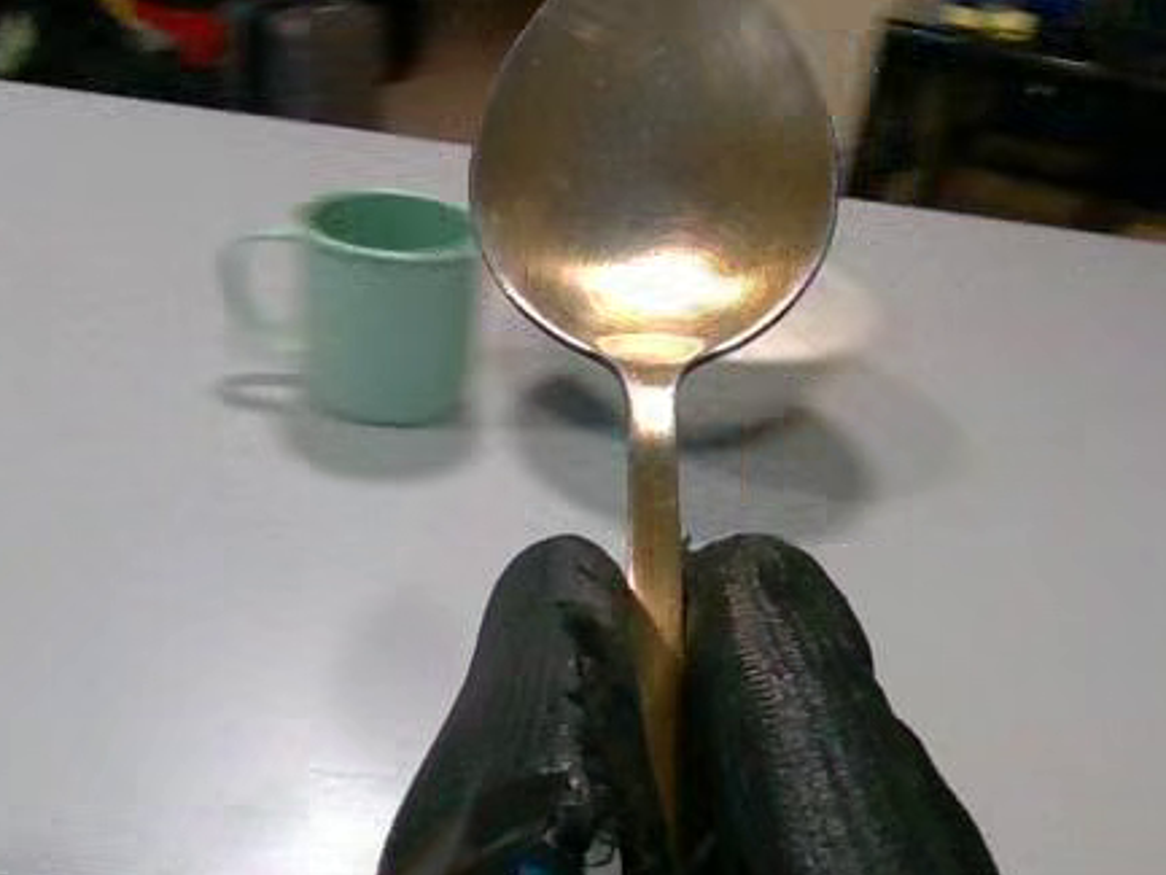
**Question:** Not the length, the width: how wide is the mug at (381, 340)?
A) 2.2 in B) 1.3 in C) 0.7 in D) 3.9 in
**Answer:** D

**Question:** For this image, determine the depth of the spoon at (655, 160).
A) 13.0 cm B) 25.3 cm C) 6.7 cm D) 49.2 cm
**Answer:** A

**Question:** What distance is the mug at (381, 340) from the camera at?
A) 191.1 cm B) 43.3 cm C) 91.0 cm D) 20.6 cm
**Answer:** B

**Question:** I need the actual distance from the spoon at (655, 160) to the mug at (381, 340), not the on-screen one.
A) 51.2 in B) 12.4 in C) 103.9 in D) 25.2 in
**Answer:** B

